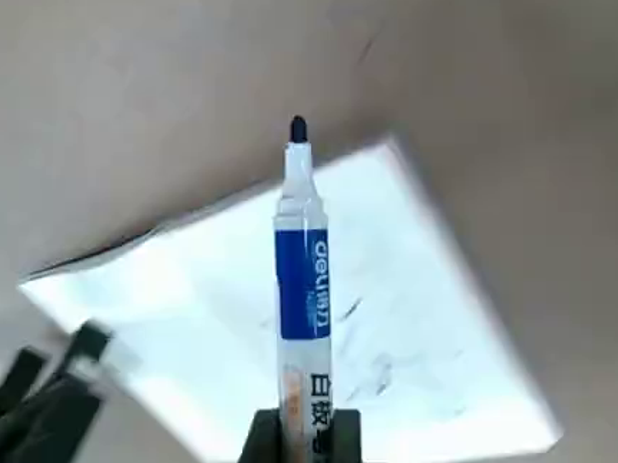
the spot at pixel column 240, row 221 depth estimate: 27.3 cm
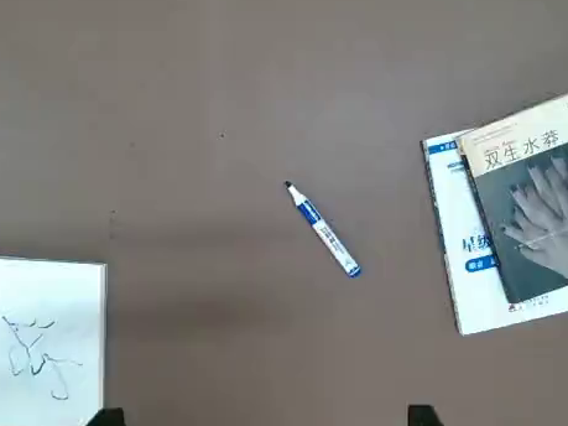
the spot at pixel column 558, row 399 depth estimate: 57.9 cm
